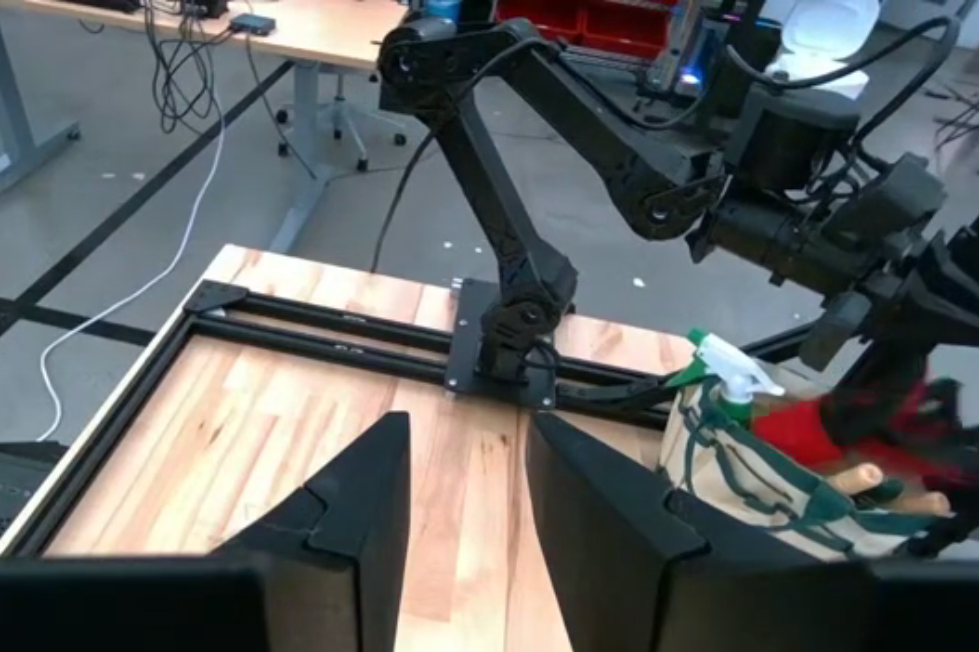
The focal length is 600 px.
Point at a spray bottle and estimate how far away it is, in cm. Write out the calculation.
Pixel: (719, 361)
Endpoints: (717, 400), (742, 353)
Apparent span = sqrt((742 - 717)^2 + (400 - 353)^2) = 53 px
Real span ≈ 4.8 cm
Distance from the camera = focal length * real span / apparent span = 600 * 4.8 / 53 = 54.3 cm
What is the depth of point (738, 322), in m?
2.356
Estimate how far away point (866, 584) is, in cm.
3.5
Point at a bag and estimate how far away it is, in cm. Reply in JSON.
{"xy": [719, 463], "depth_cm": 54.1}
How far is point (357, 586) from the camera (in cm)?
6.2
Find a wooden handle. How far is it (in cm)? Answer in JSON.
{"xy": [855, 480], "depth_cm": 45.4}
